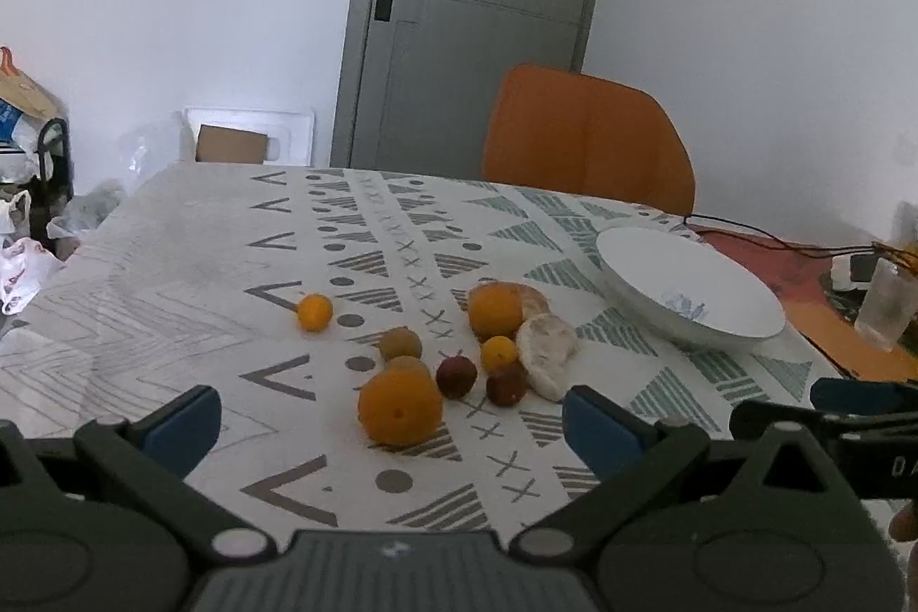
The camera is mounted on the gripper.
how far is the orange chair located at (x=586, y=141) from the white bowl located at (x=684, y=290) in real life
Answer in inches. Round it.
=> ~22 inches
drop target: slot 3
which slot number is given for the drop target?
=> The drop target is slot 3.
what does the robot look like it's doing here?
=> It looks like the gripper is about to pick up items from a cluster of fruit on the table.
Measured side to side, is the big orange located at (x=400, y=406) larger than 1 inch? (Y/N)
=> Y
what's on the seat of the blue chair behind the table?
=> The chair is orange, and its seat isn't visible.
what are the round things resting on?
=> a table with a patterned white cloth
